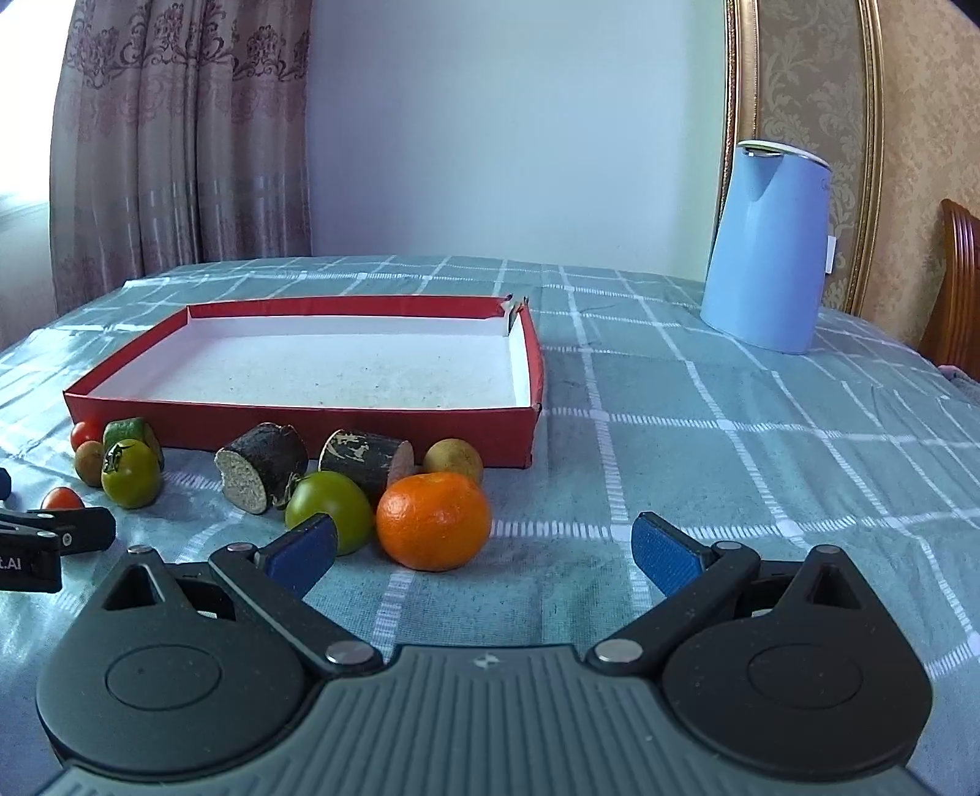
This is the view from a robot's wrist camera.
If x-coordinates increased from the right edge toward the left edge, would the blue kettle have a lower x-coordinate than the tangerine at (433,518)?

yes

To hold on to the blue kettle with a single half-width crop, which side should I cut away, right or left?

left

